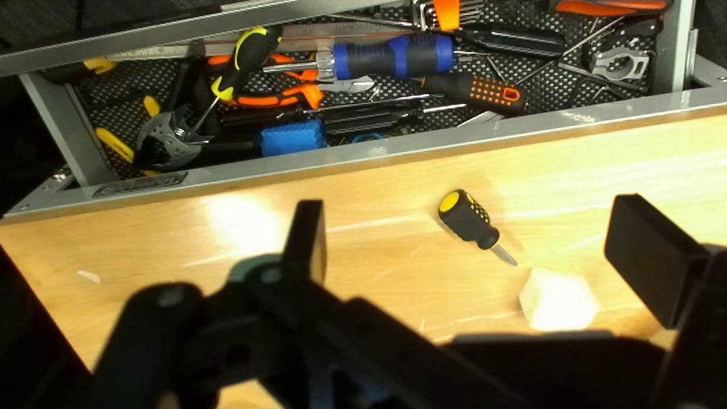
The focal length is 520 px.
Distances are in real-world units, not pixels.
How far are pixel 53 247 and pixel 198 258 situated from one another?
0.170 m

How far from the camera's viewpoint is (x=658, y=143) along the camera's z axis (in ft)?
1.656

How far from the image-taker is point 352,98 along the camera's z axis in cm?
59.9

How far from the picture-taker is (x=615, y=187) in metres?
0.535

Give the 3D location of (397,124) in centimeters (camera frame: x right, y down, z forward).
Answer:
(4.1, -9.5, 60.6)

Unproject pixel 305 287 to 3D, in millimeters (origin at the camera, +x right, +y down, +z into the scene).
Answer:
(-12, 18, 111)

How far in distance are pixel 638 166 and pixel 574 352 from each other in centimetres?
50.2

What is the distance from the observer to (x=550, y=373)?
0.278ft

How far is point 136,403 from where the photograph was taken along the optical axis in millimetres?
81

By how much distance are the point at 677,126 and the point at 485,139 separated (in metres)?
0.189

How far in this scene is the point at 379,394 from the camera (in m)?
0.080

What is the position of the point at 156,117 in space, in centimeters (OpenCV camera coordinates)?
(-23.5, -9.9, 60.7)

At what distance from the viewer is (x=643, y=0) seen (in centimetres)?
49.2

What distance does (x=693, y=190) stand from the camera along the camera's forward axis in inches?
20.79

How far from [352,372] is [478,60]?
0.533 m

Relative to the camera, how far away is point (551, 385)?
82 mm

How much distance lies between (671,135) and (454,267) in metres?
0.270

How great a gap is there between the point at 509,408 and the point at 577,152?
50.1 centimetres
